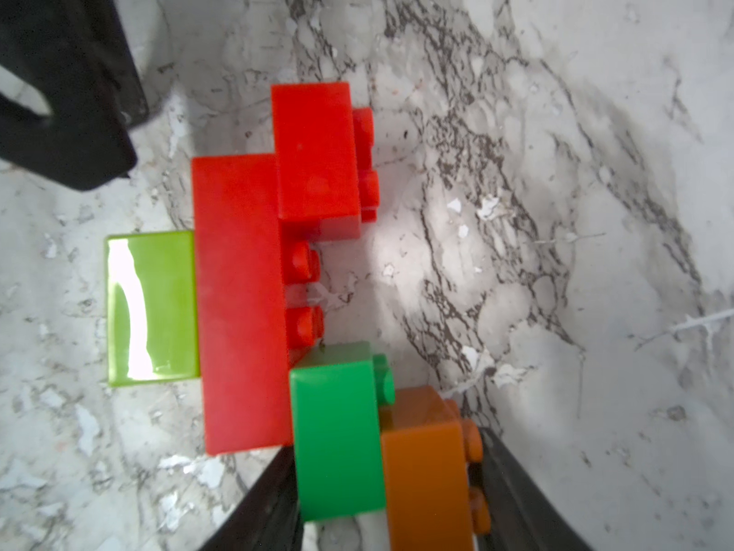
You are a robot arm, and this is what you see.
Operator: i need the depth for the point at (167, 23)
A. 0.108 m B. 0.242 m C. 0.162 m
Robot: A.
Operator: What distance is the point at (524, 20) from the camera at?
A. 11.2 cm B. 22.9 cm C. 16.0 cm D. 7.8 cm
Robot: A.
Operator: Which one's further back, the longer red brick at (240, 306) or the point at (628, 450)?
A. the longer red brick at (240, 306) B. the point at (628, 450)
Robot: B.
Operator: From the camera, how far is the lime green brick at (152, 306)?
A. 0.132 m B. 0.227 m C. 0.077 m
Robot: C.
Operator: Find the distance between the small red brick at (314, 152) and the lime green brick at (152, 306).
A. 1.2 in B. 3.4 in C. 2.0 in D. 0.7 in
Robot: C.
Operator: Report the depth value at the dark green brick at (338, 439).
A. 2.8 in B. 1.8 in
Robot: A.
